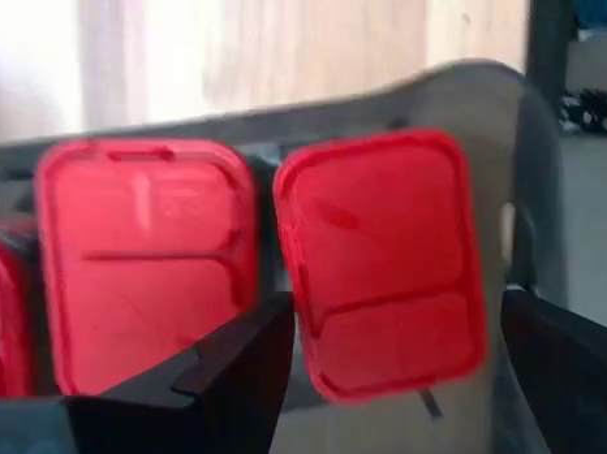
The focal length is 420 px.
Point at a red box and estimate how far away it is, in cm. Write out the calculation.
Location: (146, 200)
Endpoints: (45, 271), (255, 249)
Size in the image = √((255 − 45)² + (271 − 249)²) = 211 px
Actual size ≈ 4.7 cm
Depth = focal length × actual size ÷ size in the image = 420 × 4.7 ÷ 211 = 9.4 cm
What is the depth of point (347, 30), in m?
0.17
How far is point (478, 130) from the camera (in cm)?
18.6
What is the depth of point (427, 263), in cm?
10.4
